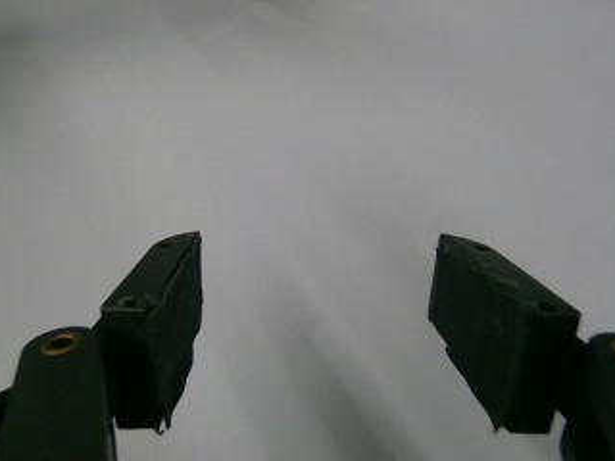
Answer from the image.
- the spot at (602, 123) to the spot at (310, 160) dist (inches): 5.6
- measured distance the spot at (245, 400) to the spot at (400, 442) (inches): 2.2
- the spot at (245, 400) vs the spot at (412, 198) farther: spot at (412, 198)
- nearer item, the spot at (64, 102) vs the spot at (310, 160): spot at (310, 160)
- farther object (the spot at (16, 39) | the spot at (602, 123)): spot at (16, 39)
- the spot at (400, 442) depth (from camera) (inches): 5.5
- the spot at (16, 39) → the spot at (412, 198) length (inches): 13.2
